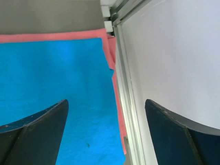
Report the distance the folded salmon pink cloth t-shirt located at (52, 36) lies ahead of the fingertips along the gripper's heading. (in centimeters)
10.0 cm from the fingertips.

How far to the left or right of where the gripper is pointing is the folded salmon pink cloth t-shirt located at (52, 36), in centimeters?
8.1 cm to the left or so.

